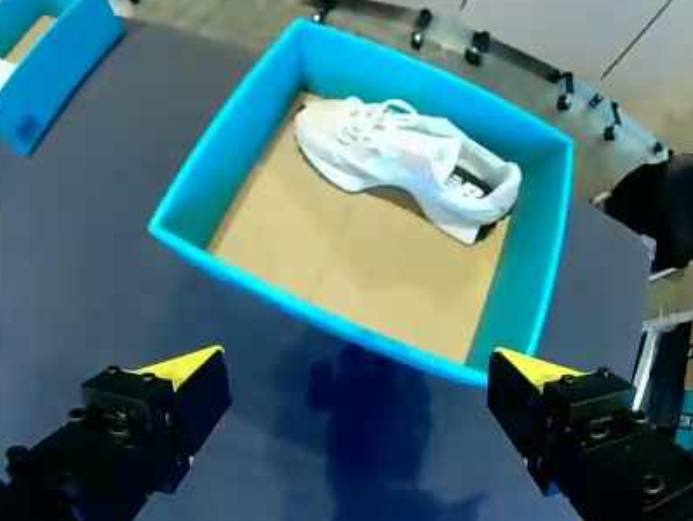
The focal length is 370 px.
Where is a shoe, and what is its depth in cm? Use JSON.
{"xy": [406, 159], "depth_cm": 38.4}
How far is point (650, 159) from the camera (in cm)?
167.0
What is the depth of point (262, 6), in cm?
162.5
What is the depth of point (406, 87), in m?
0.436
